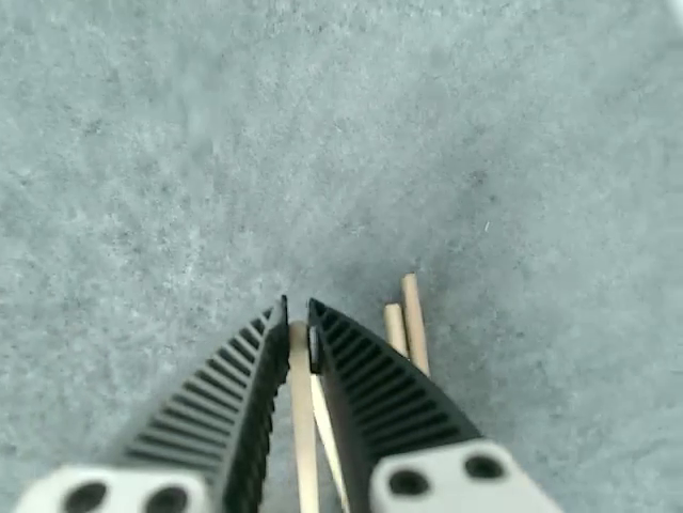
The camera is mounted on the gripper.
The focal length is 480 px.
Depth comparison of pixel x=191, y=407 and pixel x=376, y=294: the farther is pixel x=376, y=294.
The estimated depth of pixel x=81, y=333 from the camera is 18.9cm.
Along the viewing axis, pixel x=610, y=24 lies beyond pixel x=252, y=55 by 3.6cm.
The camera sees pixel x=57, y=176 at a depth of 18.8cm.
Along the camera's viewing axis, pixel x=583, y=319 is 24.1cm out.
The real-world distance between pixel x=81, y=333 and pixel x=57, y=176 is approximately 6.1cm.
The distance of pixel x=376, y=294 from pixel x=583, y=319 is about 10.8cm.
